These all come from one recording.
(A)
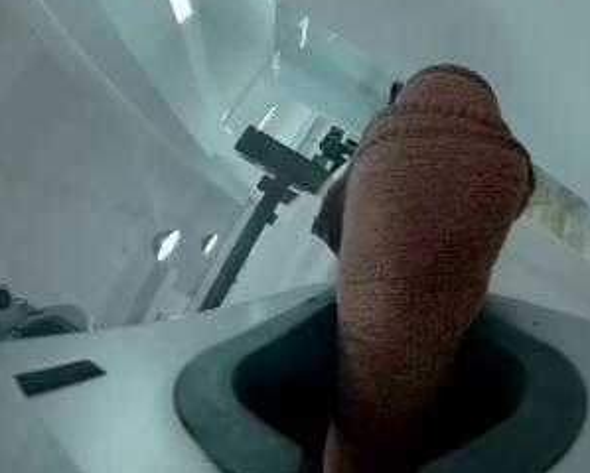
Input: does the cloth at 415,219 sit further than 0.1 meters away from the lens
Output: Nope
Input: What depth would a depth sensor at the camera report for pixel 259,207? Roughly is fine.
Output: 1.47 meters
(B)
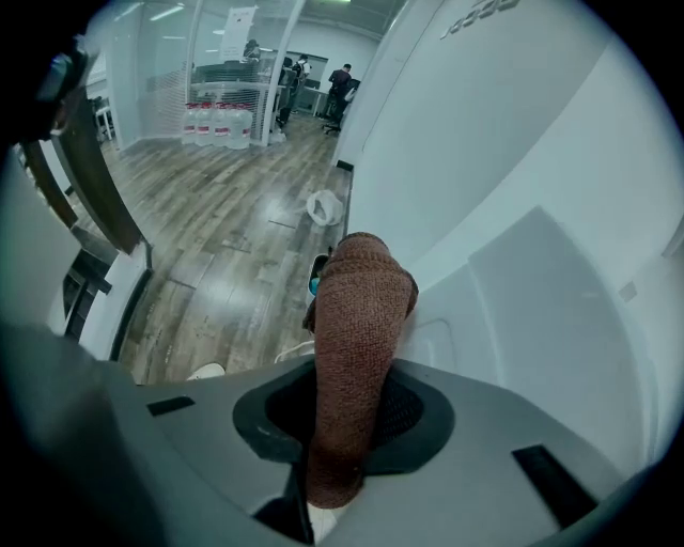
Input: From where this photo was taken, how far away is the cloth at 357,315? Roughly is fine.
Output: 0.07 meters
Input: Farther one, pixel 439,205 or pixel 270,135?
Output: Pixel 270,135
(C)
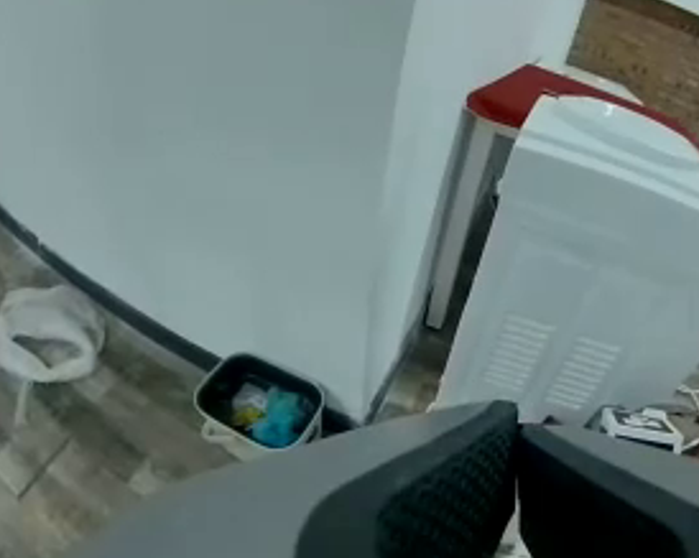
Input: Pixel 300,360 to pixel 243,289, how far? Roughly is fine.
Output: 0.18 meters
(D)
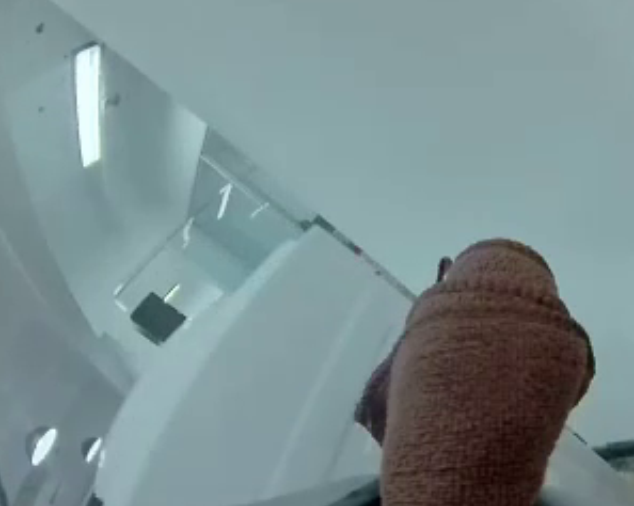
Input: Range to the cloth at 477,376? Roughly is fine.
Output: 0.06 meters
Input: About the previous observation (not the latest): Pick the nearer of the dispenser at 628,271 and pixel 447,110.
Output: The dispenser at 628,271
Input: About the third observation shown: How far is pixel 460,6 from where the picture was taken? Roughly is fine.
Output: 0.48 meters
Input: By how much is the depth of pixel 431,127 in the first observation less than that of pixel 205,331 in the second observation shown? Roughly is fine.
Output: 0.52 meters
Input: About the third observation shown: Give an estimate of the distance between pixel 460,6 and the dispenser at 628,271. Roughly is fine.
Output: 0.46 meters
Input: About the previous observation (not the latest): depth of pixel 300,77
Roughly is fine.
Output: 0.49 meters
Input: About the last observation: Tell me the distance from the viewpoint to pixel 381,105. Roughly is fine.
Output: 0.30 meters
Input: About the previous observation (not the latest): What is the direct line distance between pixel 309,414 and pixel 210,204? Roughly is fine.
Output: 0.45 meters
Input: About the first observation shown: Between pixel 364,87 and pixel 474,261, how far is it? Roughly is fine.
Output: 4.15 meters
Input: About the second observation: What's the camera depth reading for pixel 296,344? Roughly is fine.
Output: 0.72 meters
